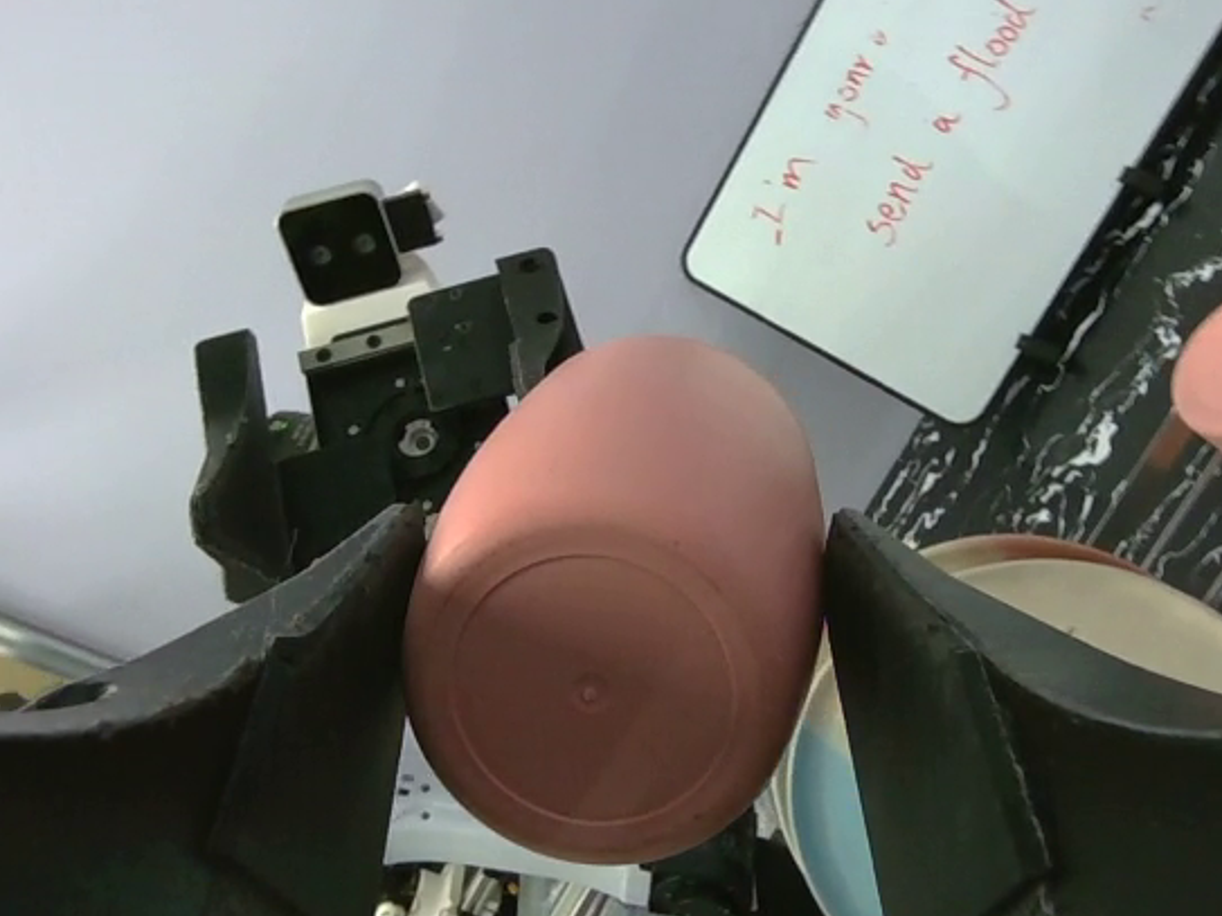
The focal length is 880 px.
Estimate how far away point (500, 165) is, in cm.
77.5
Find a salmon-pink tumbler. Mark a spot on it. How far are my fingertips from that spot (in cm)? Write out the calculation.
Where the fingertips would meet: at (628, 520), depth ≈ 14.9 cm
Salmon-pink tumbler: at (613, 631), depth ≈ 11.4 cm
Forward = object depth - fingertip depth = 11.4 - 14.9 = -3.5 cm
Right of the fingertips ≈ -0.2 cm
Down from the fingertips ≈ 1.0 cm
Straight-line distance = √(forward² + right² + down²) = √((-3.5)² + (-0.2)² + 1.0²) = 3.6 cm
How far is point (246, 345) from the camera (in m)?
0.321
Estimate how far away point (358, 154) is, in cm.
76.6
